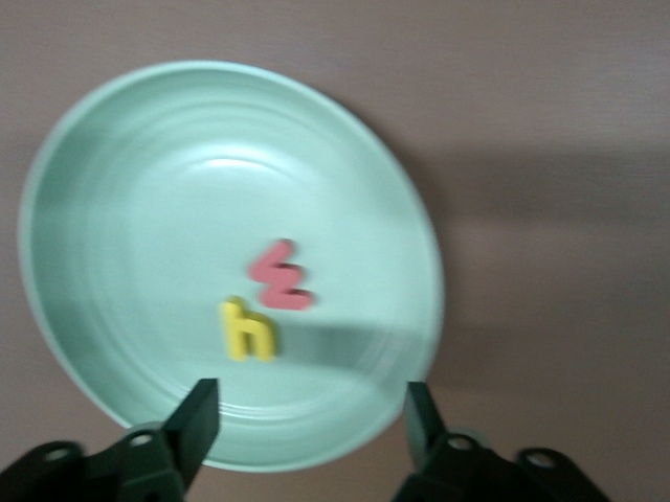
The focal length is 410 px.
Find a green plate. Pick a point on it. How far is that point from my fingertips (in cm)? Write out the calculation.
Where the fingertips would meet: at (312, 408), depth ≈ 16.4 cm
Green plate: at (184, 172), depth ≈ 19.6 cm
Ahead = object depth − fingertip depth = 19.6 − 16.4 = 3.2 cm
Right of the fingertips ≈ -6.4 cm
Down from the fingertips ≈ -10.3 cm
Straight-line distance = √(ahead² + right² + down²) = √(3.2² + (-6.4)² + (-10.3)²) = 12.5 cm
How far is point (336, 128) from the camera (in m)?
0.165
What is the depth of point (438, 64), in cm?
17.0
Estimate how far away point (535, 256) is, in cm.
18.6
